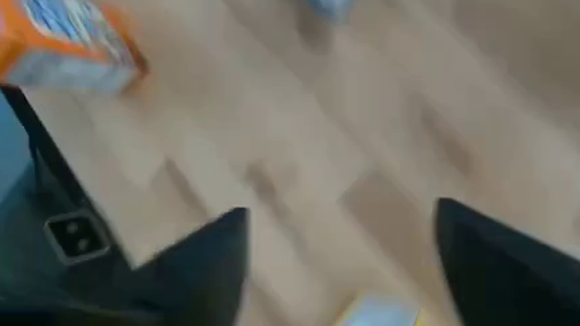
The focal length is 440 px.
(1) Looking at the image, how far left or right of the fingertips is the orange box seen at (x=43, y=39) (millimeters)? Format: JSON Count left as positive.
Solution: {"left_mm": 181}
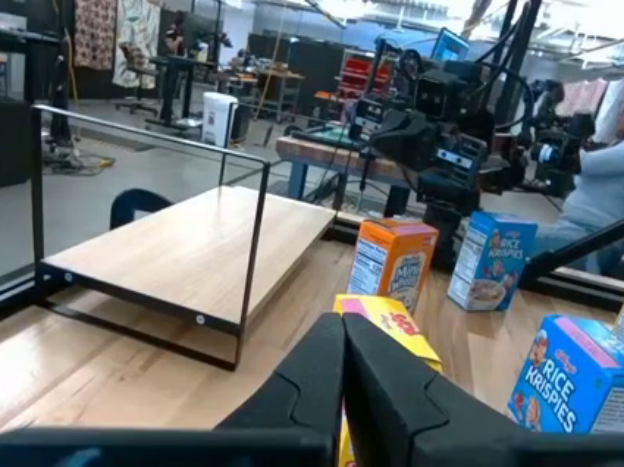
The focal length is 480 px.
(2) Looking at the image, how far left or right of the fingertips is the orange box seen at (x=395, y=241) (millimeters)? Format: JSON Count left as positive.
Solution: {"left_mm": -76}
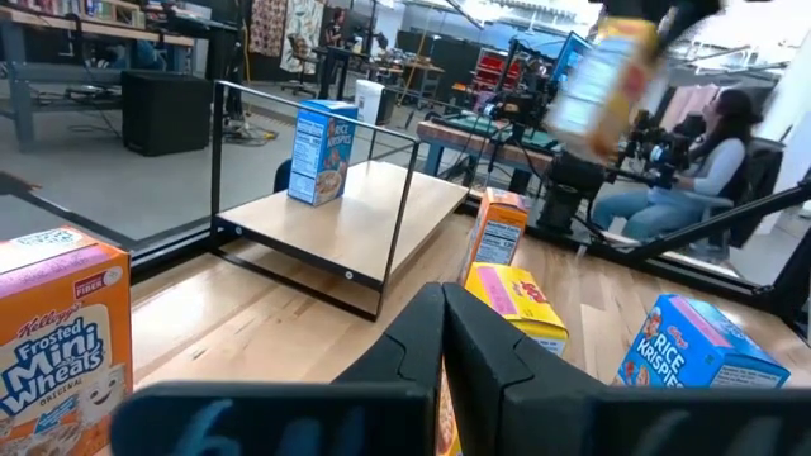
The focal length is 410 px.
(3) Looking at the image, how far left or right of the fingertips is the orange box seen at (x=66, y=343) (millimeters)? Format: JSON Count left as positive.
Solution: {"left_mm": 166}
